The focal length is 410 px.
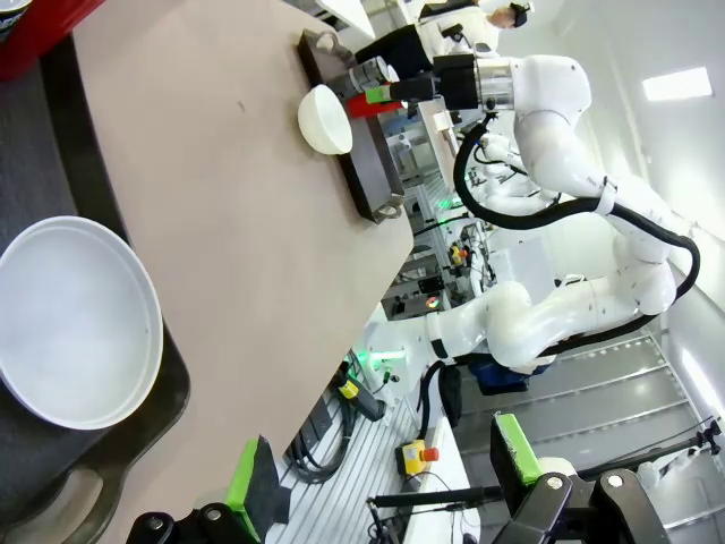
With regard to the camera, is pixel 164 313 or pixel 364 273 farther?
pixel 364 273

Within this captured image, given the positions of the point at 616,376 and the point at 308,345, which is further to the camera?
the point at 616,376

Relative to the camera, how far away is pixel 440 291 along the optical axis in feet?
8.137

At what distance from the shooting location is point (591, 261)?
365.7 centimetres

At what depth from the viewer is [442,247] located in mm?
2167

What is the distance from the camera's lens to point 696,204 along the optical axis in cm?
252.3

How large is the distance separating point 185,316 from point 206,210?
0.114m

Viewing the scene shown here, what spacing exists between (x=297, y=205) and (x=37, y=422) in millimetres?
421

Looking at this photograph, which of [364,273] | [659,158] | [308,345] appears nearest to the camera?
[308,345]

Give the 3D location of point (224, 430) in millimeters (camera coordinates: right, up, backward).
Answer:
(-113, -131, -333)

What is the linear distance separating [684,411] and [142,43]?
13.238 feet

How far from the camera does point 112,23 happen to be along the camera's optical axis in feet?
0.989

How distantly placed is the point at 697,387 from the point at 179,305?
13.080ft

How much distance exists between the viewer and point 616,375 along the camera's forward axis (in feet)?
10.277

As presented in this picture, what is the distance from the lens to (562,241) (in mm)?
3655

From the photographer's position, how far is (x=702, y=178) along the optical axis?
236.8 centimetres

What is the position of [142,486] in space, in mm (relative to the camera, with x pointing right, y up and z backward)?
(-152, -148, -243)

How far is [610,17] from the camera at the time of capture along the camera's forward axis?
2.815 metres

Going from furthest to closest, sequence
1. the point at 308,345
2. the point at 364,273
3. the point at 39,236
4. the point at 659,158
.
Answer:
the point at 659,158 → the point at 364,273 → the point at 308,345 → the point at 39,236

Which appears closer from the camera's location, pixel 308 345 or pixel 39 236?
pixel 39 236

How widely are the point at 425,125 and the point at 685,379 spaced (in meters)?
3.215

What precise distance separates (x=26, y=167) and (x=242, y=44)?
0.410 metres

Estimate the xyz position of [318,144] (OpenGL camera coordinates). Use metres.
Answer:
(-0.051, 0.199, -0.578)
